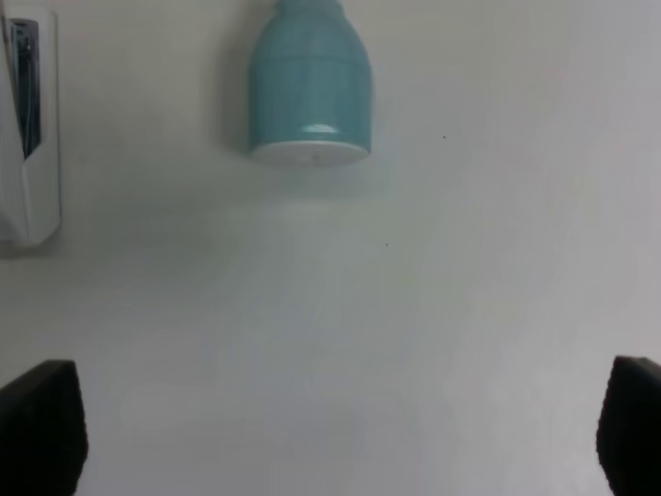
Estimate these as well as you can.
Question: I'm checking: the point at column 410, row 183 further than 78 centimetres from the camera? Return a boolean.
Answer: False

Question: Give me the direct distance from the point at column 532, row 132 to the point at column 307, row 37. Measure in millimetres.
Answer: 151 millimetres.

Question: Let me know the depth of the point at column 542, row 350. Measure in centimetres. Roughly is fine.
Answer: 35 centimetres.

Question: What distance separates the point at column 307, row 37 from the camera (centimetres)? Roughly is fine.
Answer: 29 centimetres.

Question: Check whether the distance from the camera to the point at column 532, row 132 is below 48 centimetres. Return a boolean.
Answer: True

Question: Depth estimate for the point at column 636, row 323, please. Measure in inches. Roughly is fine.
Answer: 14 inches.

